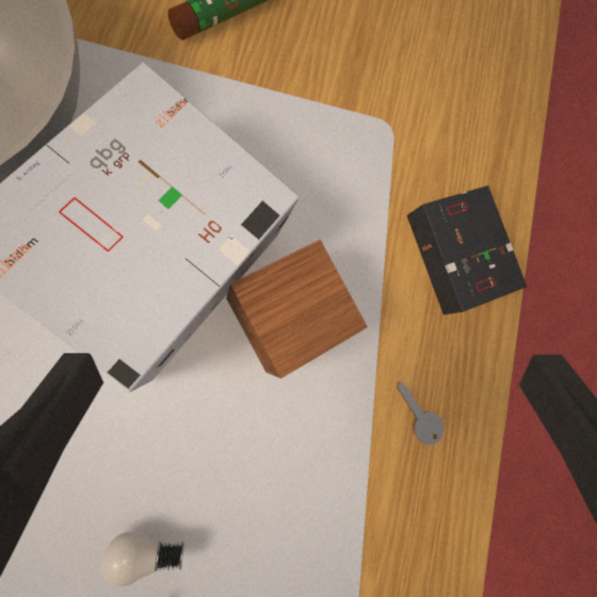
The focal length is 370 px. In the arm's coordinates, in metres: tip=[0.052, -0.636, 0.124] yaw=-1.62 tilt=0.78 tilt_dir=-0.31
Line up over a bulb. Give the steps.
Bulb: pixel (138, 558)
Going straight down, the gripper lands at: (247, 357)
Error right in the image ~ -0.057 m
Error up in the image ~ -0.106 m
Image right, in the arm's axes = (cos(yaw), sin(yaw)) = (cos(-1.62), sin(-1.62)) = (-0.049, -0.999)
Image up, in the arm's axes = (-sin(yaw), cos(yaw)) = (0.999, -0.049)
Move = error right * image right + error up * image up = -0.057 * (-0.049, -0.999) + (-0.106) * (0.999, -0.049) = (-0.103, 0.062) m
Target = tip + move = (0.052, -0.636) + (-0.103, 0.062) = (-0.051, -0.574) m
Distance to move = sqrt((-0.103)**2 + 0.062**2) = 0.120 m
Lined up to begin with (within 0.02 m)? 0.120 >= 0.02, so no
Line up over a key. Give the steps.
Key: pixel (422, 419)
Going straight down, the gripper lands at: (247, 357)
Error right in the image ~ 0.126 m
Error up in the image ~ -0.044 m
Image right, in the arm's axes = (cos(yaw), sin(yaw)) = (cos(-1.62), sin(-1.62)) = (-0.049, -0.999)
Image up, in the arm's axes = (-sin(yaw), cos(yaw)) = (0.999, -0.049)
Move = error right * image right + error up * image up = 0.126 * (-0.049, -0.999) + (-0.044) * (0.999, -0.049) = (-0.050, -0.124) m
Target = tip + move = (0.052, -0.636) + (-0.050, -0.124) = (0.002, -0.760) m
Distance to move = sqrt((-0.050)**2 + (-0.124)**2) = 0.134 m
Lined up to begin with (within 0.02 m)? 0.134 >= 0.02, so no
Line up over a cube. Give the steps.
Cube: pixel (294, 309)
Going straight down, the gripper lands at: (247, 357)
Error right in the image ~ 0.020 m
Error up in the image ~ 0.026 m
Image right, in the arm's axes = (cos(yaw), sin(yaw)) = (cos(-1.62), sin(-1.62)) = (-0.049, -0.999)
Image up, in the arm's axes = (-sin(yaw), cos(yaw)) = (0.999, -0.049)
Move = error right * image right + error up * image up = 0.020 * (-0.049, -0.999) + 0.026 * (0.999, -0.049) = (0.025, -0.021) m
Target = tip + move = (0.052, -0.636) + (0.025, -0.021) = (0.077, -0.657) m
Distance to move = sqrt(0.025**2 + (-0.021)**2) = 0.033 m
Lined up to begin with (within 0.02 m)? 0.033 >= 0.02, so no
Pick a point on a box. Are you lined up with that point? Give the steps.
Box: pixel (134, 226)
Going straight down, the gripper lands at: (247, 357)
Error right in the image ~ -0.060 m
Error up in the image ~ 0.062 m
Image right, in the arm's axes = (cos(yaw), sin(yaw)) = (cos(-1.62), sin(-1.62)) = (-0.049, -0.999)
Image up, in the arm's axes = (-sin(yaw), cos(yaw)) = (0.999, -0.049)
Move = error right * image right + error up * image up = -0.060 * (-0.049, -0.999) + 0.062 * (0.999, -0.049) = (0.065, 0.057) m
Target = tip + move = (0.052, -0.636) + (0.065, 0.057) = (0.117, -0.579) m
Distance to move = sqrt(0.065**2 + 0.057**2) = 0.086 m
Lined up (within 0.02 m)? 0.086 >= 0.02, so no
